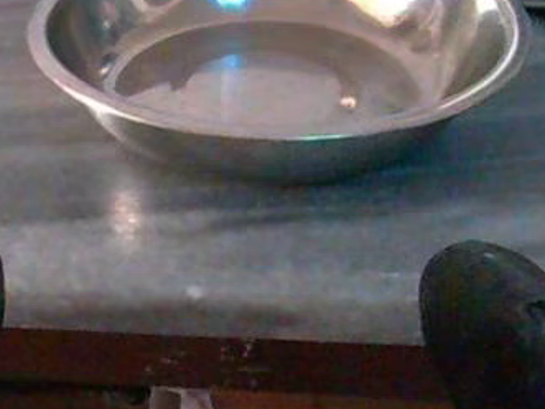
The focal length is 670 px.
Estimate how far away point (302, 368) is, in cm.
16.6
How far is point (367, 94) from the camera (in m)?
0.214
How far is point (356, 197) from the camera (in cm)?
18.1
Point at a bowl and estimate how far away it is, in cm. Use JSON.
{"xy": [277, 43], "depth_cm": 23.8}
